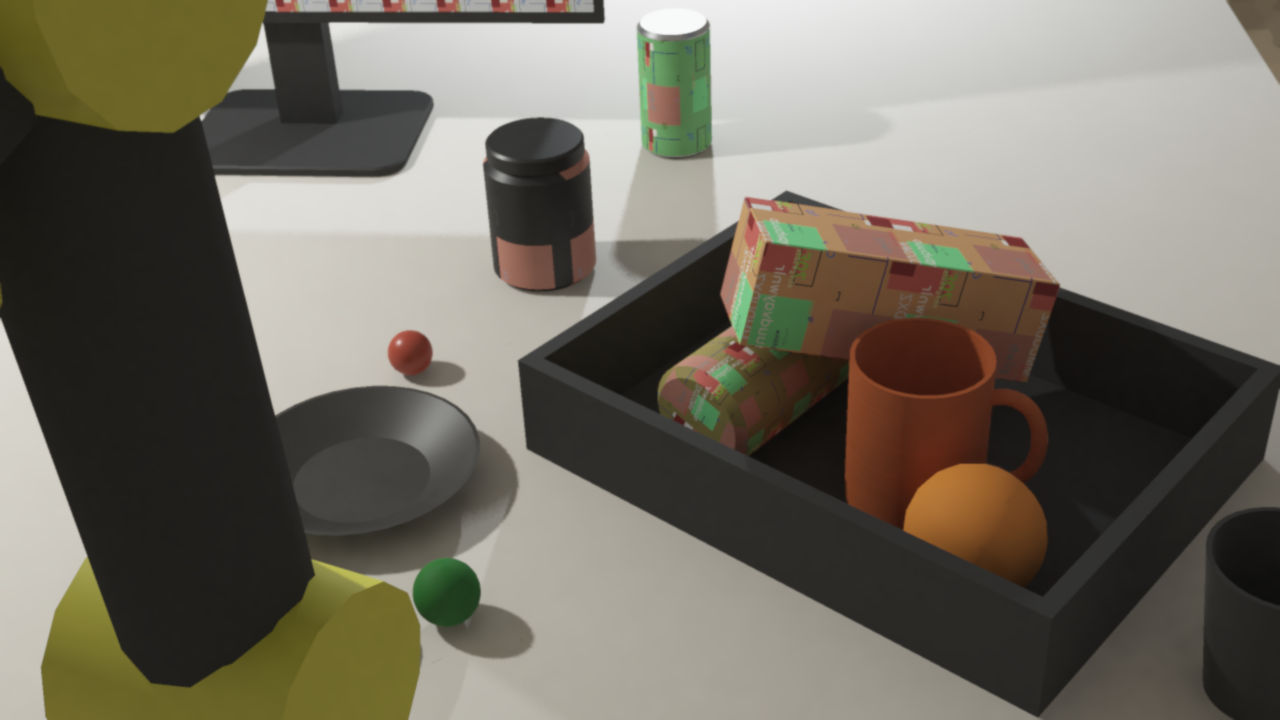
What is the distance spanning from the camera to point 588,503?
3.517ft

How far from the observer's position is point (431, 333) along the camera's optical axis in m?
1.25

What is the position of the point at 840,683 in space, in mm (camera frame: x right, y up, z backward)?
(115, -186, -928)

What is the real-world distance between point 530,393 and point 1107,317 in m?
0.40

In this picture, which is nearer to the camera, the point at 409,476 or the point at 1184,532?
the point at 1184,532

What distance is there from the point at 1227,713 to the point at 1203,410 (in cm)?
25.4

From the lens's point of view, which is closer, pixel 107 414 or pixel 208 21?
pixel 208 21

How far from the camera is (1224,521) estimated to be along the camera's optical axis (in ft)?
2.90

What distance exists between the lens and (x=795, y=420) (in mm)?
1134

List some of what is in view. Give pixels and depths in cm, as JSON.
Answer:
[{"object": "ball", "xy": [410, 352], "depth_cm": 118.3}, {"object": "mug", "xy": [920, 425], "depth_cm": 97.6}]

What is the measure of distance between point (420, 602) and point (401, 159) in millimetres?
621

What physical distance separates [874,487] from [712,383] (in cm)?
12.4

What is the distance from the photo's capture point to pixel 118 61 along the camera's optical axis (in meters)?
0.46

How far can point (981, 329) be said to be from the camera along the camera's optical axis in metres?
1.05

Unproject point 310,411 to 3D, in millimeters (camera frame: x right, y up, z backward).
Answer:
(-233, -36, -1138)

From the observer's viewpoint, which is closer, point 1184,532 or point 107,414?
point 107,414

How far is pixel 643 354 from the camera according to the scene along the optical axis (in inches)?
46.12

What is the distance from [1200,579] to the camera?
988 mm
